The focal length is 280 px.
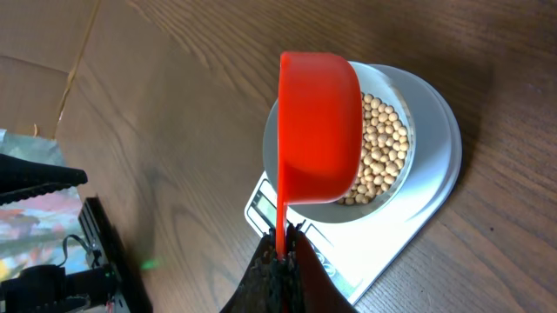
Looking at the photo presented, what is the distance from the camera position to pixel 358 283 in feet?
0.809

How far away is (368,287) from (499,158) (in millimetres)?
150

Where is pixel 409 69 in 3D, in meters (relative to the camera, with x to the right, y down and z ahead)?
(0.122, -0.077, 0.256)

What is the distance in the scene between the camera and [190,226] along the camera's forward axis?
1.372ft

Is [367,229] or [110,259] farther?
[110,259]

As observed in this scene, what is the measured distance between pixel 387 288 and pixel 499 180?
128mm

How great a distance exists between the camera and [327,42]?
309 millimetres

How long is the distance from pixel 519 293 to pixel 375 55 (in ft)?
0.735

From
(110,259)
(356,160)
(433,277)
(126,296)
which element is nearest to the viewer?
(356,160)

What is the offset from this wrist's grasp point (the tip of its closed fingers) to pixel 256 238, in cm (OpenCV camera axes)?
(-2.3, 6.7, 24.8)

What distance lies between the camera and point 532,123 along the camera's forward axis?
203mm

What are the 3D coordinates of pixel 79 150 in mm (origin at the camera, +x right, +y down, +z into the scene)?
(-487, -10, 695)

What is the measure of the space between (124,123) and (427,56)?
0.544 m

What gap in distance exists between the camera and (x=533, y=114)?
203 mm

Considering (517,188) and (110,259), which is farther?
(110,259)

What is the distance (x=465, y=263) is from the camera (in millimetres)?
219

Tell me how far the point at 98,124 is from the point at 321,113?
69.2 centimetres

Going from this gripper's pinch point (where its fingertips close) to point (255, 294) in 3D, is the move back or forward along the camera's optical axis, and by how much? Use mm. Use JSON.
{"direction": "back", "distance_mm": 34}

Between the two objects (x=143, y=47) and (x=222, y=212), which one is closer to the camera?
(x=222, y=212)

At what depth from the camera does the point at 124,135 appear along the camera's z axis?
56.4 centimetres

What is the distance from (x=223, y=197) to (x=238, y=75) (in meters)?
0.168

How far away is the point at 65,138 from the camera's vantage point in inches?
29.96

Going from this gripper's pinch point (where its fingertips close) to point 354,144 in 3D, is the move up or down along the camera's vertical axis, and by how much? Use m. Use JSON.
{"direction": "up", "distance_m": 0.038}

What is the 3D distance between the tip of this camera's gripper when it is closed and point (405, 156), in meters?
0.153

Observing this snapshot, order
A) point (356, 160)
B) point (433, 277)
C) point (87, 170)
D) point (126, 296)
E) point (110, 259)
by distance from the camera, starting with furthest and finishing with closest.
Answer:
1. point (87, 170)
2. point (110, 259)
3. point (126, 296)
4. point (433, 277)
5. point (356, 160)

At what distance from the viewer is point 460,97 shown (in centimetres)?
23.1

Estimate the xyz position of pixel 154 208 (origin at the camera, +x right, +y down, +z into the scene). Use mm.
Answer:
(-206, 91, 478)
